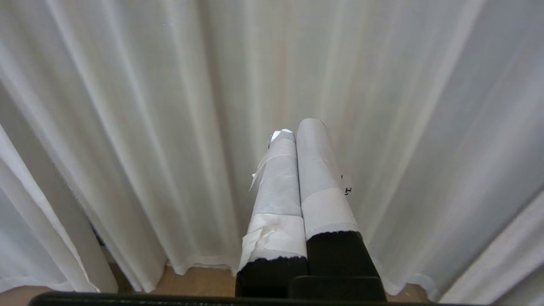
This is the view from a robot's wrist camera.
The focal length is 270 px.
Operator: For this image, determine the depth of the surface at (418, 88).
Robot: 56.4 cm
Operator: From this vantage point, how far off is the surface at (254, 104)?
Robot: 61.8 cm
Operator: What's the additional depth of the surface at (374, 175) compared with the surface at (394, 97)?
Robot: 16.3 cm
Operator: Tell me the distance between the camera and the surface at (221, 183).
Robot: 75.2 cm
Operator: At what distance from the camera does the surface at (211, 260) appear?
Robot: 113.4 cm
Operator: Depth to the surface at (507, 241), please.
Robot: 77.0 cm
